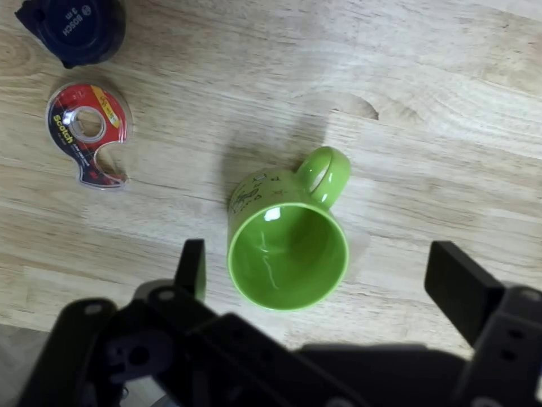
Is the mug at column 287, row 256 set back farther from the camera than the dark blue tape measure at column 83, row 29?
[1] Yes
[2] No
1
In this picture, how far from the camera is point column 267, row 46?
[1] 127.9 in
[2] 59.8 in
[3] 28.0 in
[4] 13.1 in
4
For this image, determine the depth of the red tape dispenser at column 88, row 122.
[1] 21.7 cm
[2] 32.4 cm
2
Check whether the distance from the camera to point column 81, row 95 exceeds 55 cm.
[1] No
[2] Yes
1
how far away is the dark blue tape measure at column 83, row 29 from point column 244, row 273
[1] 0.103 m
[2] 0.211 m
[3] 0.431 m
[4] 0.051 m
2
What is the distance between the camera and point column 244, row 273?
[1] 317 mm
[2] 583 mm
1
